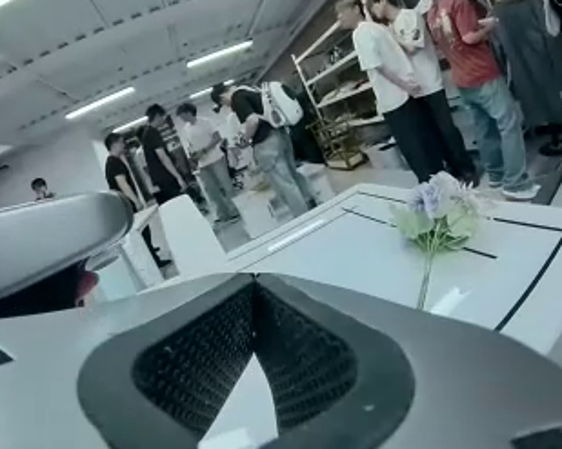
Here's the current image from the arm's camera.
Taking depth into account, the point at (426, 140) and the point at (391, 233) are 1.71 m apart.
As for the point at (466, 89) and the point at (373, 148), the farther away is the point at (373, 148).
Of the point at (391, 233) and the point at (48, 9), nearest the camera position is the point at (391, 233).
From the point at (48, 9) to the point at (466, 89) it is 3.55 m.
